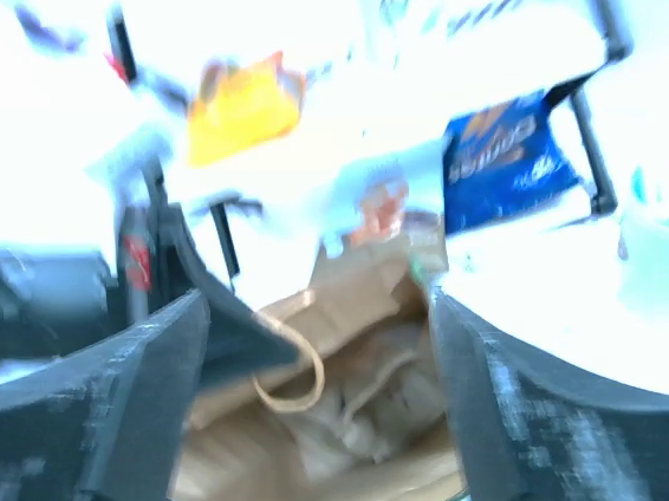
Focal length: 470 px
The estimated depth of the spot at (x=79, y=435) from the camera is 78 millimeters.
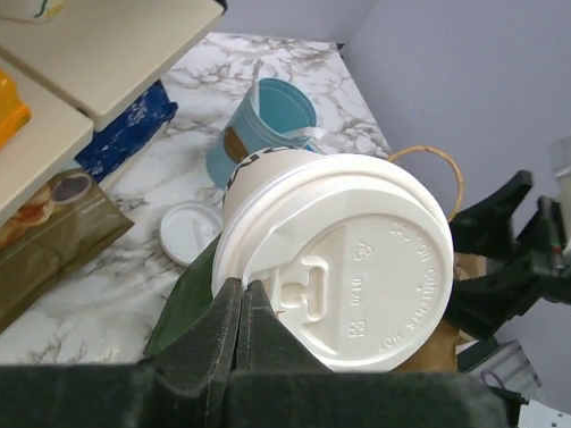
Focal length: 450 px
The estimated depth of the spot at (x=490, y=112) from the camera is 841 millimeters.
